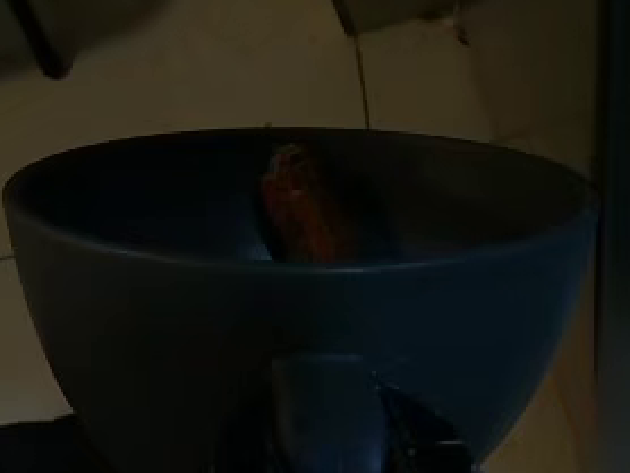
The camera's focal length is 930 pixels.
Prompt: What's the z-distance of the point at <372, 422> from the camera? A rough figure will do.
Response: Roughly 9 cm.

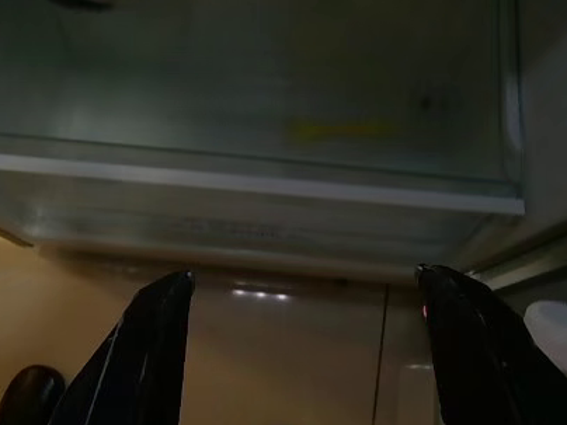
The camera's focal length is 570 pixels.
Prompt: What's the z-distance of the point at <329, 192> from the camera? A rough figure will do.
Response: Roughly 36 cm.

